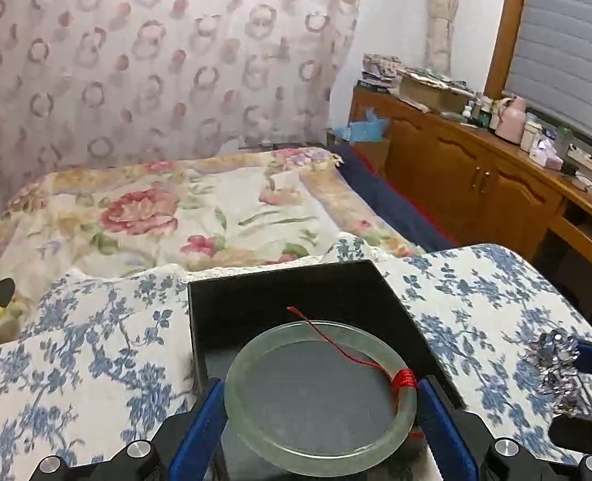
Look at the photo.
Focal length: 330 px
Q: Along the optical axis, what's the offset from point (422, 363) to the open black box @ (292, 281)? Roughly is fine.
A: 5 centimetres
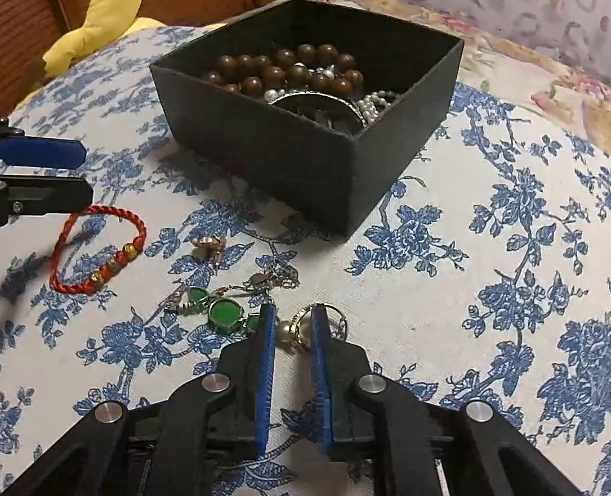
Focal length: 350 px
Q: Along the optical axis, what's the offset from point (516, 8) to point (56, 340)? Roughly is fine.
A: -111 centimetres
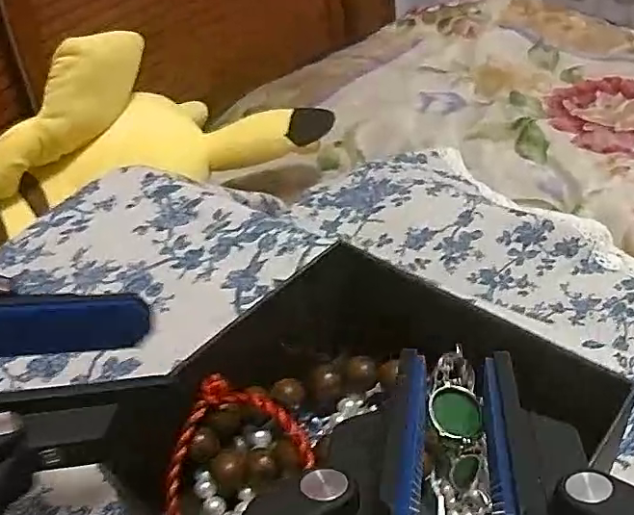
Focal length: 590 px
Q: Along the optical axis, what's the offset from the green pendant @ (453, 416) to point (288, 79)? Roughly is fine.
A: 96 centimetres
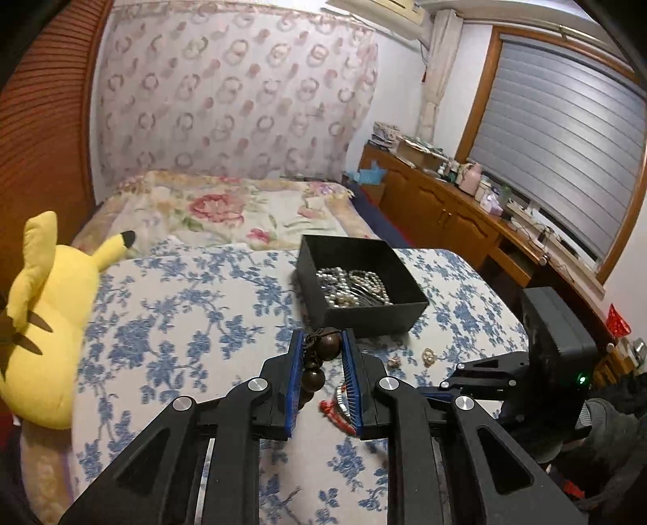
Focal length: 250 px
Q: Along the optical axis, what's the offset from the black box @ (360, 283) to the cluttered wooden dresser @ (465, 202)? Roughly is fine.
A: 97 centimetres
